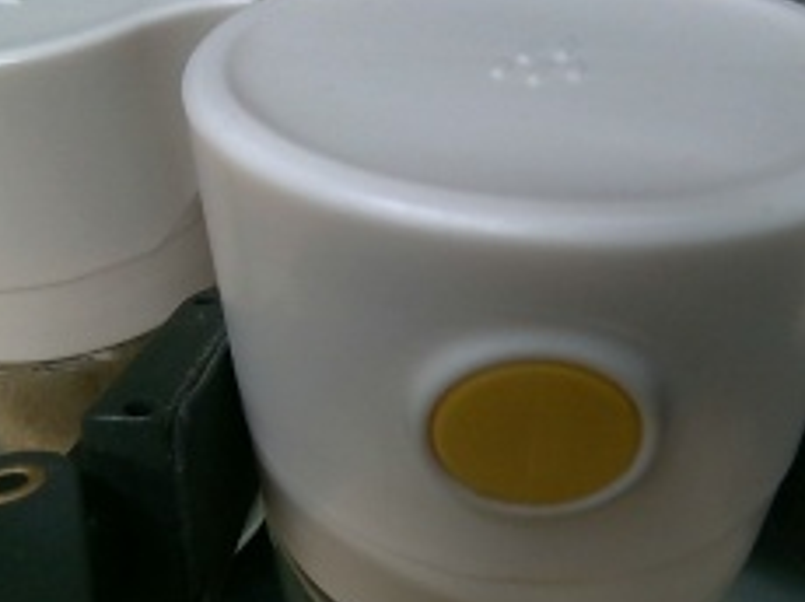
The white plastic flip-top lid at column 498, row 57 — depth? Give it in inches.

2.2

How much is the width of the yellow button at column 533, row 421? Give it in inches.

0.5

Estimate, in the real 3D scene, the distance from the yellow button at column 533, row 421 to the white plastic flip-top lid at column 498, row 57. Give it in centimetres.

2.7

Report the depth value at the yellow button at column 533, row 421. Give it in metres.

0.046

